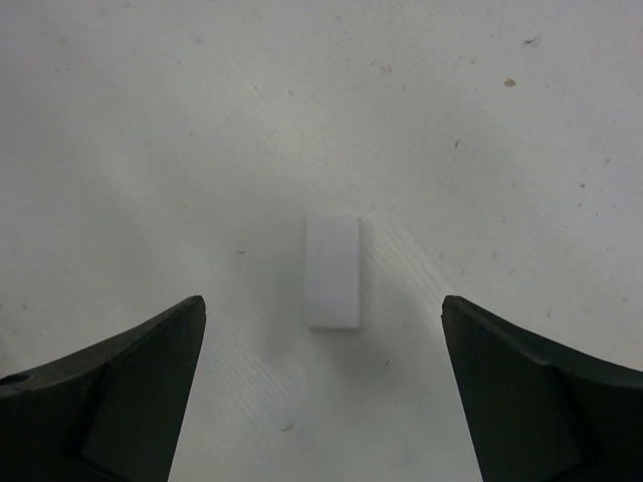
Input: Give me the range from the camera to the flat white block at [333, 271]. Report lengths in centimeters. Number only.
Output: 21.2
Input: distance camera the spot at pixel [568, 96]
Report lengths in centimeters. Number only.
Output: 22.2
Input: Compute the norm of the vector from the flat white block at [333, 271] to the spot at pixel [568, 96]. Report lengths in centimeters. Number only.
Output: 16.7
Input: What is the depth value of the spot at pixel [293, 164] in centimeters? Number only.
Output: 22.9
